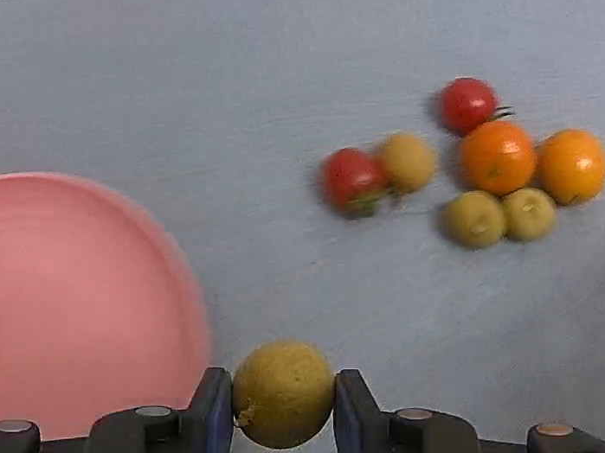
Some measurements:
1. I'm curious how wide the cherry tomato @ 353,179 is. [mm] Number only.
32
